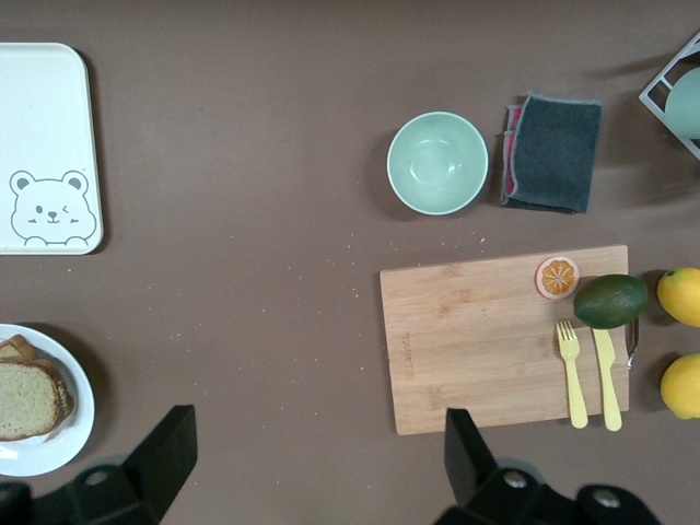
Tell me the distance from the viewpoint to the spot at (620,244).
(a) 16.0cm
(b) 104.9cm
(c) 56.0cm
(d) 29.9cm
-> c
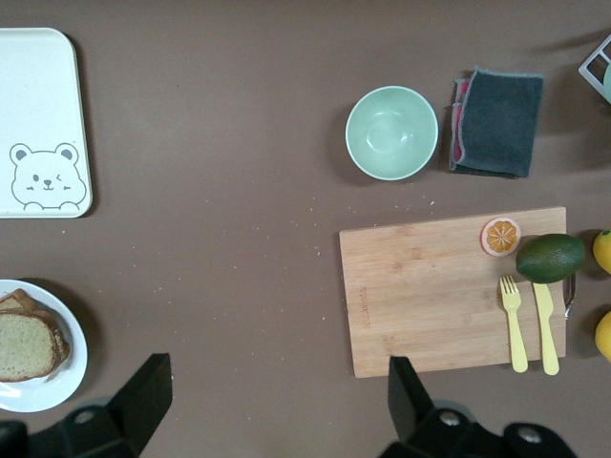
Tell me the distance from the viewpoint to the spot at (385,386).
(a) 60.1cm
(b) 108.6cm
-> a
